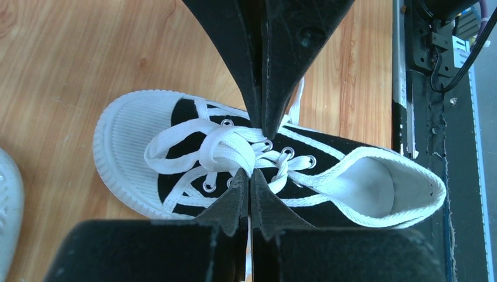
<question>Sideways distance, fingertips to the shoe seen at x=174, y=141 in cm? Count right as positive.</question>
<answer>-4.5</answer>
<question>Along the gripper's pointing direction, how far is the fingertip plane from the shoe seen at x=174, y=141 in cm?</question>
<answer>1.5</answer>
